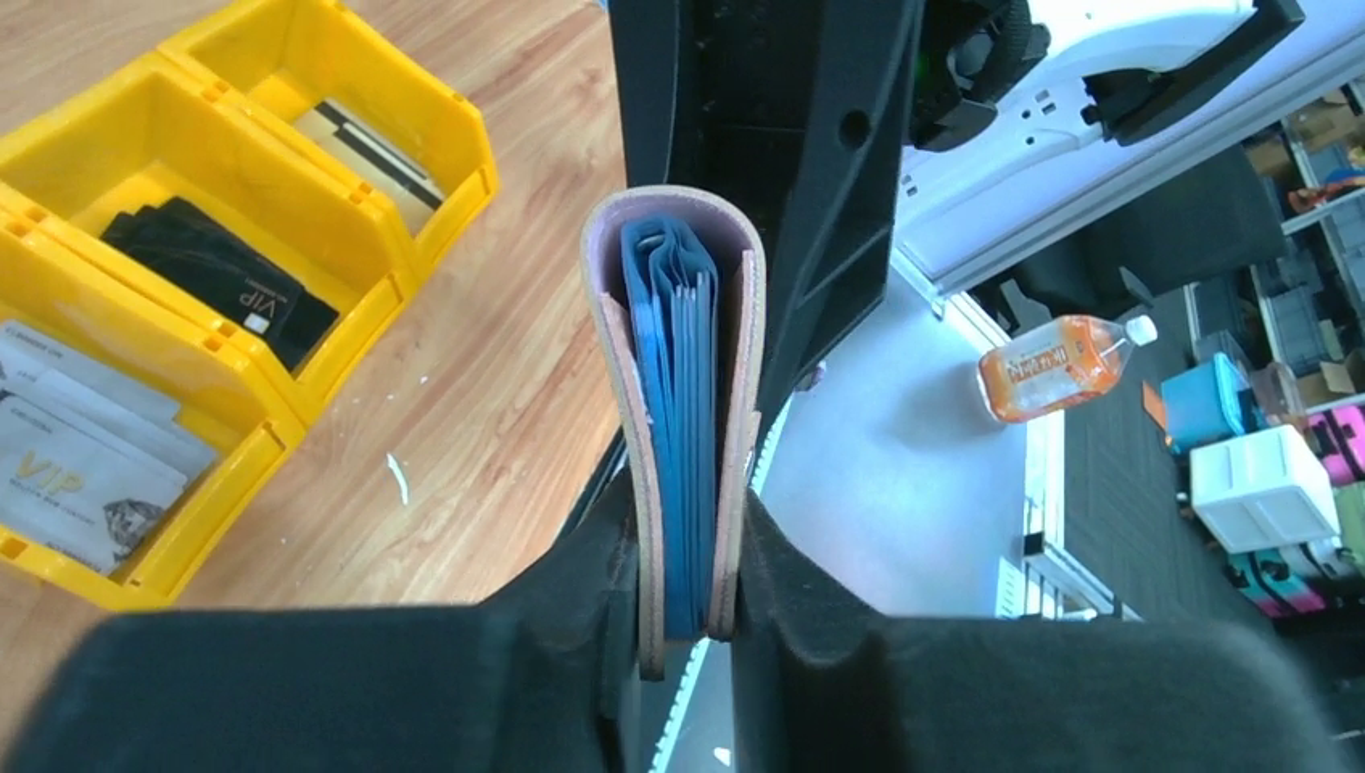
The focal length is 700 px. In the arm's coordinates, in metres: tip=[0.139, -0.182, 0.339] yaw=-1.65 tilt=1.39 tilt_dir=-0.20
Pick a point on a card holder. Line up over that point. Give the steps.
Card holder: at (675, 282)
Spot straight below the gripper: (368, 643)
Gap right in the picture ≈ -0.035 m, after correcting for the viewing angle (in raw pixels, the point is right of the landing spot)
Gap up in the picture ≈ 0.009 m
Picture right, in the arm's axes = (cos(yaw), sin(yaw)) = (cos(-1.65), sin(-1.65)) = (-0.079, -0.997)
Picture up, in the arm's axes = (-sin(yaw), cos(yaw)) = (0.997, -0.079)
Move = gap right * picture right + gap up * picture up = -0.035 * (-0.079, -0.997) + 0.009 * (0.997, -0.079) = (0.012, 0.034) m
New position = tip + move = (0.139, -0.182) + (0.012, 0.034) = (0.151, -0.148) m
Length of the move = sqrt(0.012^2 + 0.034^2) = 0.036 m
Already lined up (within 0.02 m)? 0.036 >= 0.02, so no
